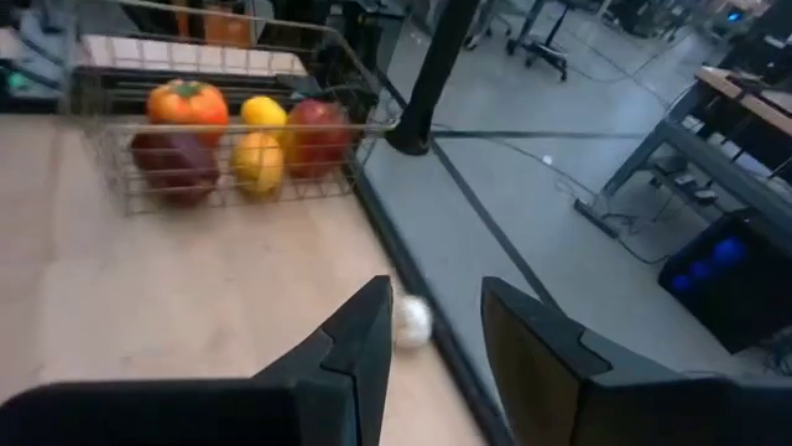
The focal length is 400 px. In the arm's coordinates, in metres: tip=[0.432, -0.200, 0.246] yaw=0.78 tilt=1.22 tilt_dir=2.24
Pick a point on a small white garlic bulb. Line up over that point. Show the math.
Small white garlic bulb: pixel (411, 309)
Spot straight below the gripper: below the image
Gap right in the image ≈ 0.061 m
Gap up in the image ≈ 0.150 m
Image right, in the arm's axes = (cos(yaw), sin(yaw)) = (cos(0.78), sin(0.78)) = (0.711, 0.703)
Image up, in the arm's axes = (-sin(yaw), cos(yaw)) = (-0.703, 0.711)
Move = gap right · image right + gap up · image up = 0.061 · (0.711, 0.703) + 0.150 · (-0.703, 0.711) = (-0.062, 0.150) m
Target = tip + move = (0.432, -0.200) + (-0.062, 0.150) = (0.370, -0.050) m
Length of the move = √((-0.062)² + 0.150²) = 0.162 m
Lined up to begin with (within 0.02 m)? 0.162 ≥ 0.02, so no
